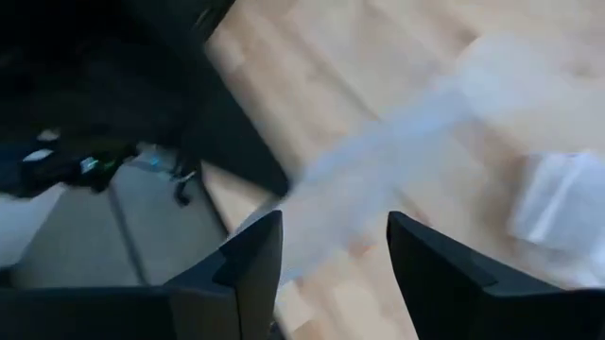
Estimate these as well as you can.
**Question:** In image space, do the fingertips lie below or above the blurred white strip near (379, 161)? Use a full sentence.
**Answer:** In the photo, the fingertips are below the blurred white strip near (379, 161).

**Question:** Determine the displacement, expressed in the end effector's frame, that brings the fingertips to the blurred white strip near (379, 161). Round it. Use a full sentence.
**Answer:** In the tool frame, the offset from the fingertips to the blurred white strip near (379, 161) is 7 centimeters to the right, 6 centimeters down and 24 centimeters forward.

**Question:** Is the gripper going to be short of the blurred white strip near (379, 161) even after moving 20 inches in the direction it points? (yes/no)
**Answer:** No

